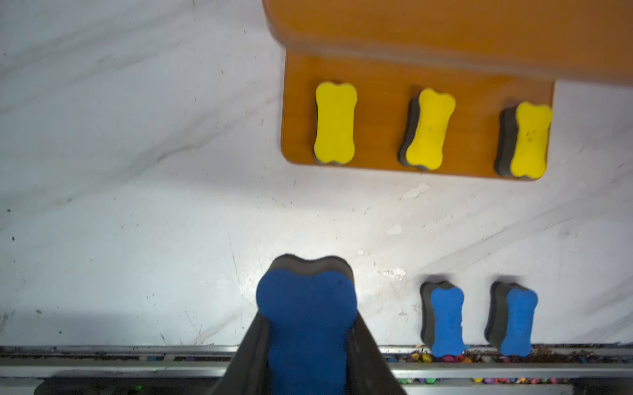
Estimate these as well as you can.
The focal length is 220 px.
Q: What is the depth value of the blue eraser seen at (306, 318) in centimeters? Roughly is fine.
A: 8
Q: What is the depth value of the bench seen at (136, 170) in centimeters? Roughly is fine.
A: 23
Q: What is the depth value of the point at (456, 343) in centimeters? Roughly is fine.
A: 24
Q: What is the depth value of the point at (532, 23) in centimeters? Roughly is fine.
A: 10
Q: What is the depth value of the point at (510, 166) in centimeters? Roughly is fine.
A: 23
Q: What is the depth value of the point at (76, 42) in centimeters? Roughly is fine.
A: 22
